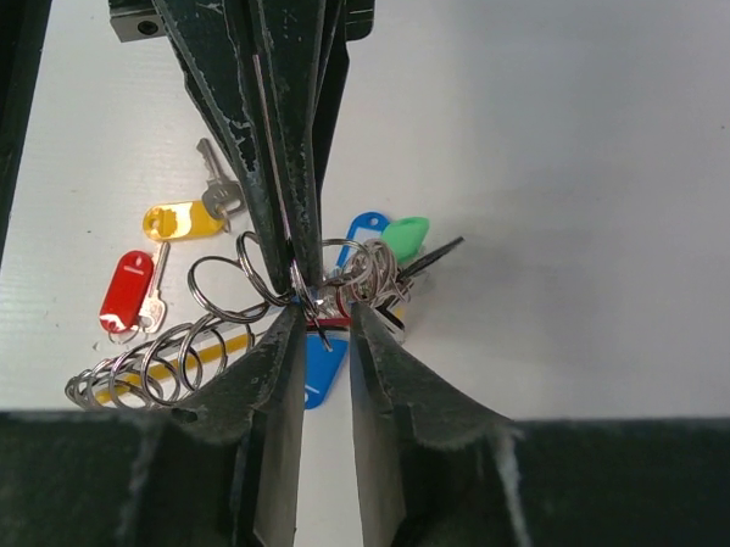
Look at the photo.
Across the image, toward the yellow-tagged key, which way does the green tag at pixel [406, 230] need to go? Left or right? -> Left
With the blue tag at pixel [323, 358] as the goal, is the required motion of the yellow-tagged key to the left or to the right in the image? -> Right
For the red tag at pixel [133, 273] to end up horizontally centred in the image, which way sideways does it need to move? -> Right
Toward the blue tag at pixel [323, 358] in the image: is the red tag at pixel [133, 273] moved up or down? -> Down
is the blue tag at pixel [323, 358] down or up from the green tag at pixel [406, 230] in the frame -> Down
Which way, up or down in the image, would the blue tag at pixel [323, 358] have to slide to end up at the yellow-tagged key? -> Up
